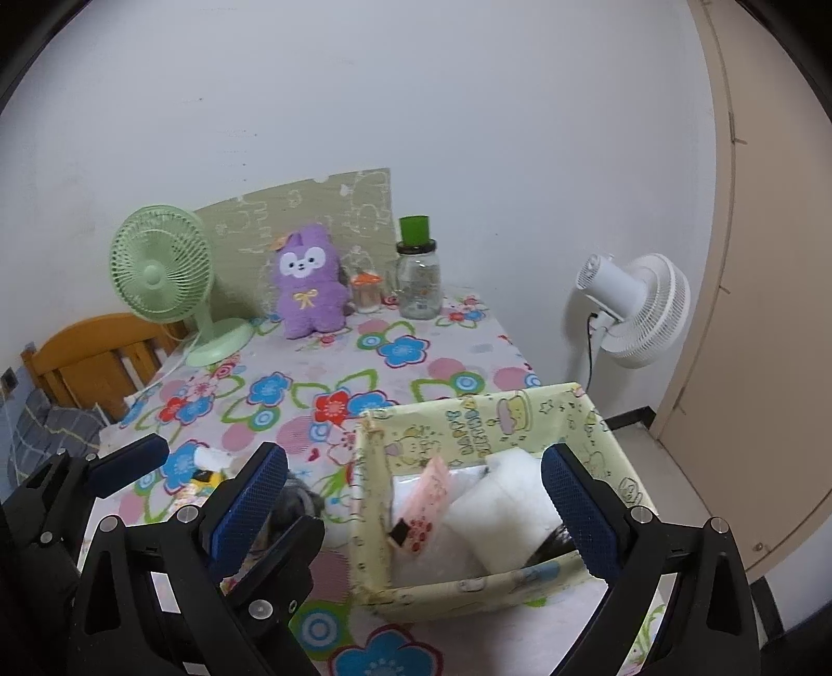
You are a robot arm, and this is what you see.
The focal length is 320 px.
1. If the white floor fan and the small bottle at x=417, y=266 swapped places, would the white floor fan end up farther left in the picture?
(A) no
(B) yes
(B) yes
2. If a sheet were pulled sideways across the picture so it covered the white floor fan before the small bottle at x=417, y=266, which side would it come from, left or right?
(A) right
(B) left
(A) right
